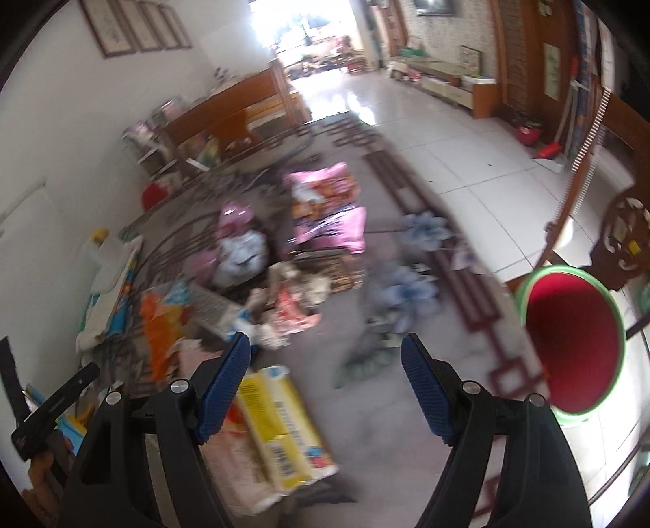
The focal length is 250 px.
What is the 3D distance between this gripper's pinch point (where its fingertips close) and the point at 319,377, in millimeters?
124

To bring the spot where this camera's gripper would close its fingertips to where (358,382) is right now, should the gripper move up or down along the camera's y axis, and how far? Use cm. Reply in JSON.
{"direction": "down", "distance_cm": 6.6}

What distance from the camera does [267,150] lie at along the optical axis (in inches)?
22.45

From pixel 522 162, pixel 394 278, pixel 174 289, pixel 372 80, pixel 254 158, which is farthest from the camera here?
pixel 372 80

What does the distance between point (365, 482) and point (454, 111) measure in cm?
278.6

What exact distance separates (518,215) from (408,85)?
268.6cm

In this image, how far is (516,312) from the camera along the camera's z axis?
205 millimetres

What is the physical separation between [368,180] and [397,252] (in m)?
0.154

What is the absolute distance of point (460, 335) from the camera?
21.1cm

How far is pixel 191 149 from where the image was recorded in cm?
104.1

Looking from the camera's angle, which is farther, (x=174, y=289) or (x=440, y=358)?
(x=174, y=289)

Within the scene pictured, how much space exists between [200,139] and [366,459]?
1581 millimetres

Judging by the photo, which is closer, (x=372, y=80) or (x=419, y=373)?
(x=419, y=373)

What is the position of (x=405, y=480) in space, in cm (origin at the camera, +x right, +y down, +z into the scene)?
(6.9, 17.9, 15.3)

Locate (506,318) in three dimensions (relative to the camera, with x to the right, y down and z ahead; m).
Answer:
(0.183, 0.045, 0.200)

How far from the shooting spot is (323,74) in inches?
158.93

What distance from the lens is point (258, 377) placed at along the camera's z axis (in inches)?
8.44

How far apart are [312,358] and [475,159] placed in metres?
1.817

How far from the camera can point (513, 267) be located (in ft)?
3.085

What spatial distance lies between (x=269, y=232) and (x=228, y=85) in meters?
2.712

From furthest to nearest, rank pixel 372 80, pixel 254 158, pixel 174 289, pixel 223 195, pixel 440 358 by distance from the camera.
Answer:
pixel 372 80 → pixel 254 158 → pixel 223 195 → pixel 174 289 → pixel 440 358

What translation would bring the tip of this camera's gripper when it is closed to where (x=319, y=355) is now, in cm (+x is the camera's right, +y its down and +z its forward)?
(-0.7, 4.6, 11.7)

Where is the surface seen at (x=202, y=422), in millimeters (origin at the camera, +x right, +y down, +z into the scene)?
(-38, 46, 61)

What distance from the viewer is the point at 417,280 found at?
0.258 m

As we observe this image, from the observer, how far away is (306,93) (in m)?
3.323

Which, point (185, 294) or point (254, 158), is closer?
point (185, 294)

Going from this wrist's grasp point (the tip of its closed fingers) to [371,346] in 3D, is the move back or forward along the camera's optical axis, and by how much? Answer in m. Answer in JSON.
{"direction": "forward", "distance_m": 0.107}
